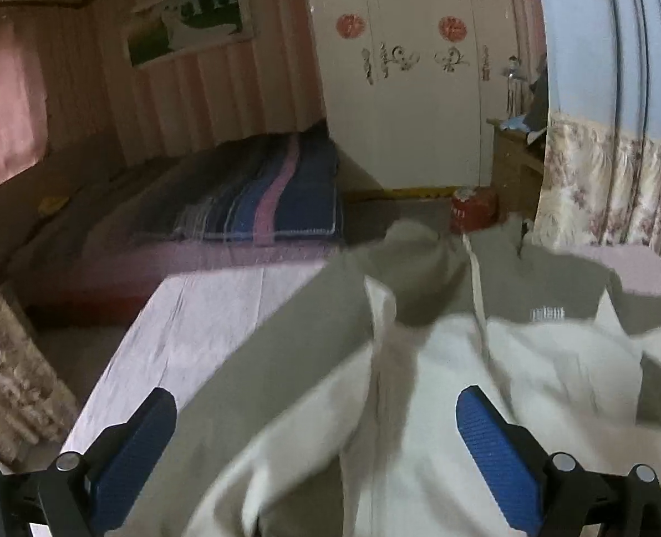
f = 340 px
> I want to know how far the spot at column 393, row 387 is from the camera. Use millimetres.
324
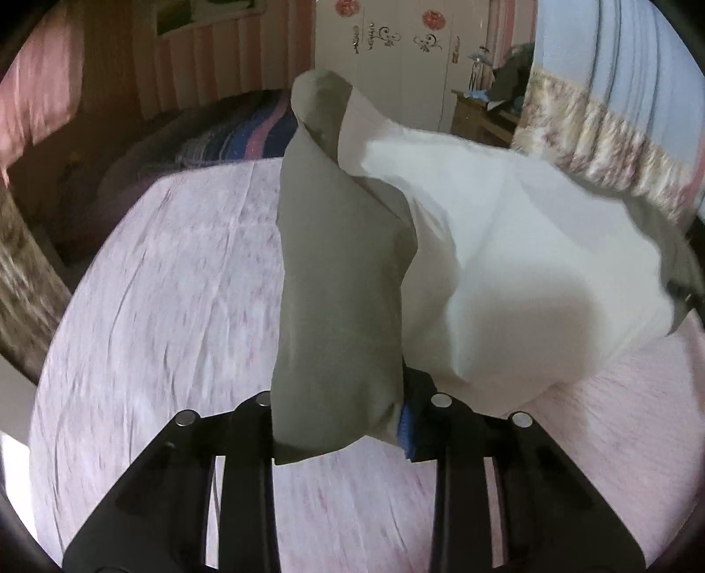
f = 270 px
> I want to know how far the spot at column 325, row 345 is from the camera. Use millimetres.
83
